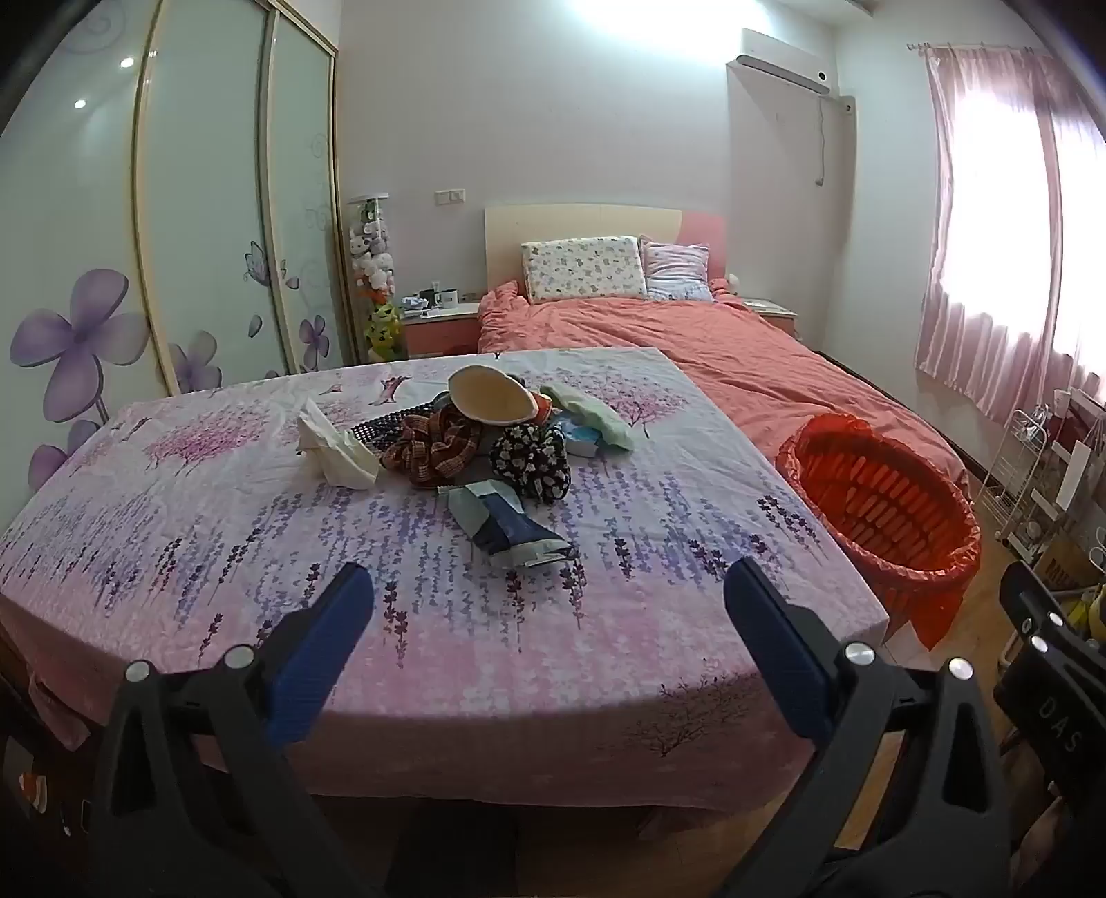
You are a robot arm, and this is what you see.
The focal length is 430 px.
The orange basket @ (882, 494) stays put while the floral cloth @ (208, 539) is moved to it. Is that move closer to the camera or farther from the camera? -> farther
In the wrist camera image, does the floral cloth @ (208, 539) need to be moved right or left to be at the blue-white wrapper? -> right
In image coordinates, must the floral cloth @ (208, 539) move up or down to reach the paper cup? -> up
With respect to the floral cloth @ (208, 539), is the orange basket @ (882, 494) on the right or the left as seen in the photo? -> right
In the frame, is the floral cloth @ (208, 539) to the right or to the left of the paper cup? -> left
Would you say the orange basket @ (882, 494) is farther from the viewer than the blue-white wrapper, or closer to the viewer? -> farther
